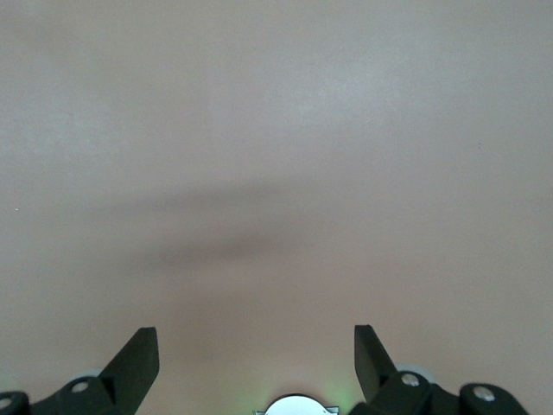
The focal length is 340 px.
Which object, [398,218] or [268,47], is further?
[398,218]

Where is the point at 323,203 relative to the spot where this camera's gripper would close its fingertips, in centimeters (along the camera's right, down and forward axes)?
(9.5, -7.0, 46.2)

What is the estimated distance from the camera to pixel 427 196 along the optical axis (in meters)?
0.61

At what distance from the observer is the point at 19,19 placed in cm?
57.5

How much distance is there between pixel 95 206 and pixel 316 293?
1.528ft

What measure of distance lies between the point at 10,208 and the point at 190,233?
14.21 inches

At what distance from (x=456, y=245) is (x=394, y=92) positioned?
0.31m

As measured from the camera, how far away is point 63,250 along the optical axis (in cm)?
66.8

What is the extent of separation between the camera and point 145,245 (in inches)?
25.92

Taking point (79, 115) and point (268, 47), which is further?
point (79, 115)

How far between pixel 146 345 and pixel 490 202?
2.143ft

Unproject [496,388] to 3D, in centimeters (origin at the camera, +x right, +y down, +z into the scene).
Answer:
(6.4, 5.3, 9.7)

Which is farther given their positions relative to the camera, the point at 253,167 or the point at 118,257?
the point at 118,257

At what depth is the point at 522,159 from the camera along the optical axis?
0.59 meters

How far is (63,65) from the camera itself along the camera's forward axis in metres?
0.59

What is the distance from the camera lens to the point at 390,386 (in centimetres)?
10.3

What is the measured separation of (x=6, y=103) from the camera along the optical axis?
60.7 cm

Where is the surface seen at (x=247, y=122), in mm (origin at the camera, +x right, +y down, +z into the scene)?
(-56, -155, 599)

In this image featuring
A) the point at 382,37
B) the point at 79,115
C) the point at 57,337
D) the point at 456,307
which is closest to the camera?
the point at 382,37

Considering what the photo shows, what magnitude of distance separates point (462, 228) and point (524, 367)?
0.34 metres

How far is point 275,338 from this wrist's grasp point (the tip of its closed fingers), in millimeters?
570

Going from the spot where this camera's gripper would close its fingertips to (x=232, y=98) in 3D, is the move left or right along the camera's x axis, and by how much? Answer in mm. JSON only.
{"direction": "left", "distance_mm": 70}

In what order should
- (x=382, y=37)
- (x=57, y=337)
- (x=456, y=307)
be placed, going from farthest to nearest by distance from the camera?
(x=57, y=337), (x=456, y=307), (x=382, y=37)

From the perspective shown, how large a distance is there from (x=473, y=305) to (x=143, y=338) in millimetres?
697

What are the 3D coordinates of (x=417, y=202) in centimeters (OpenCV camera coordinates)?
(25.7, -1.1, 61.7)

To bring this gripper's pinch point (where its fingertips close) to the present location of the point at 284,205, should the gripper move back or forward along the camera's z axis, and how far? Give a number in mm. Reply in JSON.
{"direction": "forward", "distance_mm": 466}

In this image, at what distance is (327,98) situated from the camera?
58.4cm
